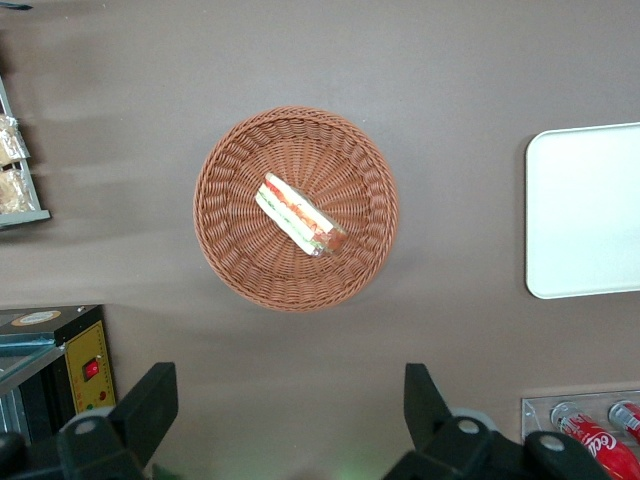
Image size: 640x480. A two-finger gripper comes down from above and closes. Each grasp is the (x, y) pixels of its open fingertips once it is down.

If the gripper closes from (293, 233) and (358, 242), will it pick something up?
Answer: No

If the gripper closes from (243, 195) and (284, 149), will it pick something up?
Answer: No

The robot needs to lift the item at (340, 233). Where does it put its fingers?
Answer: [[287, 249], [326, 200]]

